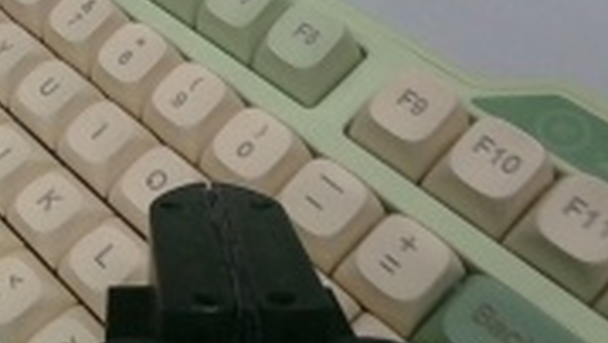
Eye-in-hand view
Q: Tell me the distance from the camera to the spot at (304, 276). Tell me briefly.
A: Its depth is about 0.081 m.
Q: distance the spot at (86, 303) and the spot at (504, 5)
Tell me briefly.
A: I get 0.145 m.
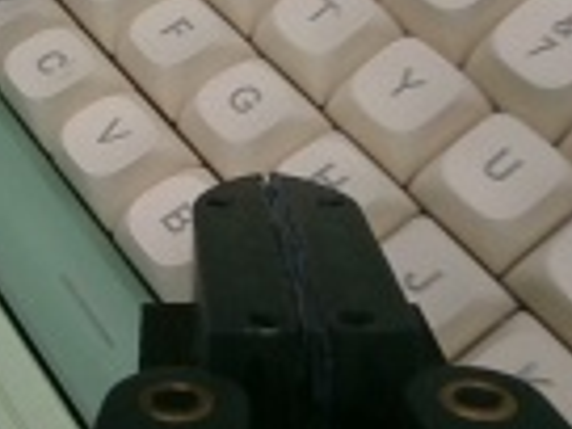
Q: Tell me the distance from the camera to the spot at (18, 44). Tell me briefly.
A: Its depth is about 0.151 m.
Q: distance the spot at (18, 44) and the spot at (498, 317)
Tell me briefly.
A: I get 0.089 m.
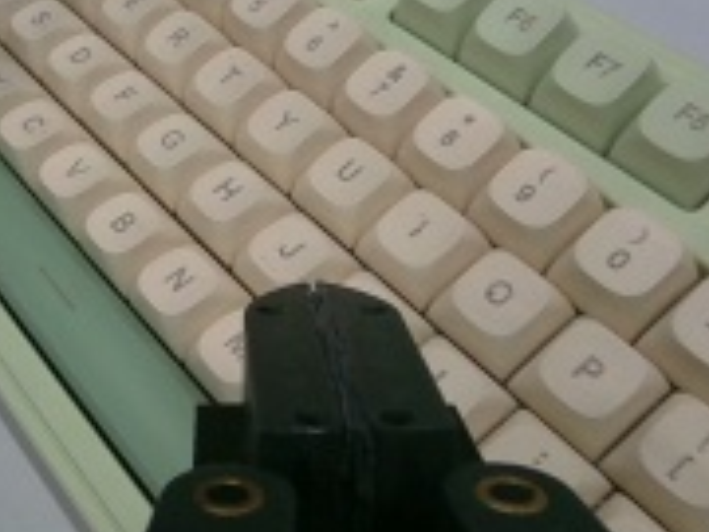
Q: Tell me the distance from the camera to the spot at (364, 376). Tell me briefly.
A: Its depth is about 0.081 m.
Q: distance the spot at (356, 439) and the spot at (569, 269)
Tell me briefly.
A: I get 0.086 m.
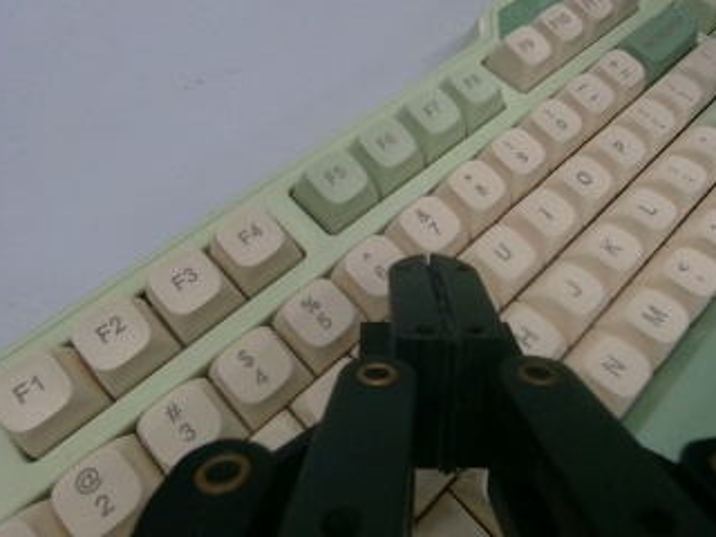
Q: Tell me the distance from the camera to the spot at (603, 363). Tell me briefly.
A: Its depth is about 0.113 m.
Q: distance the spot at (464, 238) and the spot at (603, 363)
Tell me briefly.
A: I get 0.046 m.
